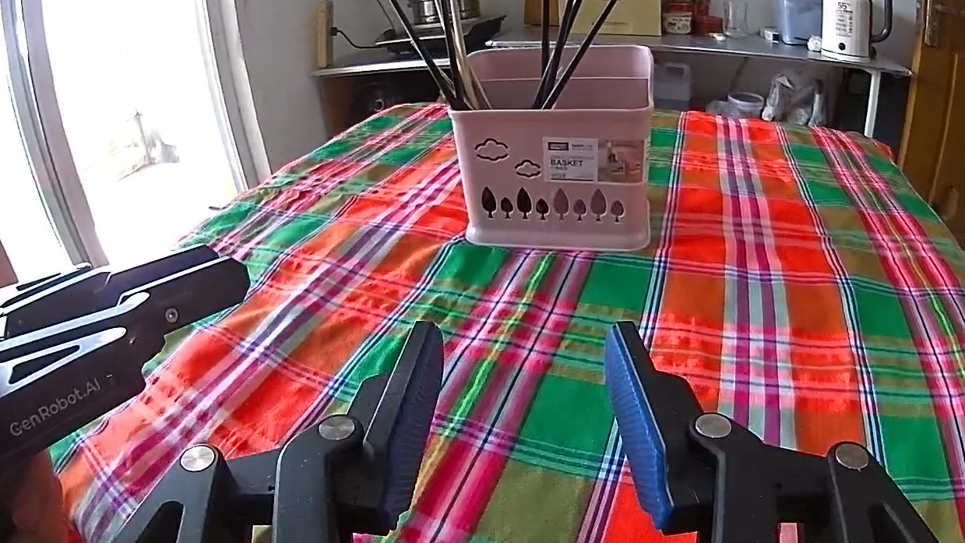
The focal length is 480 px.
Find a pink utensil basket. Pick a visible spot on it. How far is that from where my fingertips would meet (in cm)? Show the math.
Where the fingertips would meet: at (523, 347), depth ~ 12.9 cm
Pink utensil basket: at (560, 179), depth ~ 34.7 cm
Ahead = object depth - fingertip depth = 34.7 - 12.9 = 21.8 cm
Right of the fingertips ~ 2.8 cm
Down from the fingertips ~ -6.2 cm
Distance = sqrt(ahead**2 + right**2 + down**2) = sqrt(21.8**2 + 2.8**2 + (-6.2)**2) = 22.8 cm
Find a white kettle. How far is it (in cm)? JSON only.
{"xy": [850, 35], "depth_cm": 95.8}
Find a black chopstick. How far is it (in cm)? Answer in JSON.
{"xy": [438, 77], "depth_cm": 34.8}
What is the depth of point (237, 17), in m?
1.174
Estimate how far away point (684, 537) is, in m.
0.159
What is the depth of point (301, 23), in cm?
139.2
